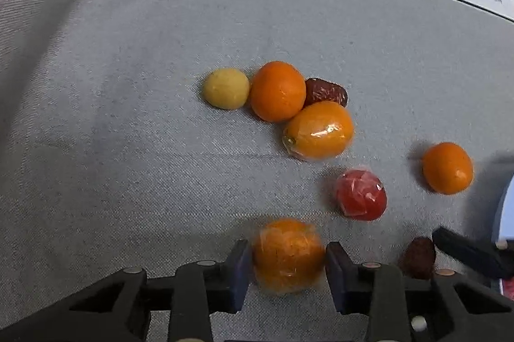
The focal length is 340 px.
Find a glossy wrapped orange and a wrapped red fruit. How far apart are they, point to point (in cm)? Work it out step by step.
Glossy wrapped orange: at (320, 130), depth ≈ 20.1 cm
Wrapped red fruit: at (361, 194), depth ≈ 19.4 cm
Gap across the image ≈ 4.4 cm
Depth gap = 20.1 − 19.4 = 0.7 cm
Distance = √(gap across the image² + depth gap²) = √(4.4² + 0.7²) = 4.5 cm
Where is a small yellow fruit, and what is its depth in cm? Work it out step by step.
Pixel: (225, 88)
Edges: (222, 109), (229, 67)
Size in the image = √((229 − 222)² + (109 − 67)²) = 43 px
Physical size ≈ 2.7 cm
Depth = focal length × physical size ÷ size in the image = 340 × 2.7 ÷ 43 = 21.3 cm
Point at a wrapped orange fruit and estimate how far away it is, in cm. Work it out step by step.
Pixel: (287, 256)
Edges: (285, 219), (291, 291)
Size in the image = √((291 − 285)² + (291 − 219)²) = 72 px
Physical size ≈ 3.4 cm
Depth = focal length × physical size ÷ size in the image = 340 × 3.4 ÷ 72 = 16.1 cm
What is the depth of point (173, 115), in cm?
20.8
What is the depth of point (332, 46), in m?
0.260
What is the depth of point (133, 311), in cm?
7.2
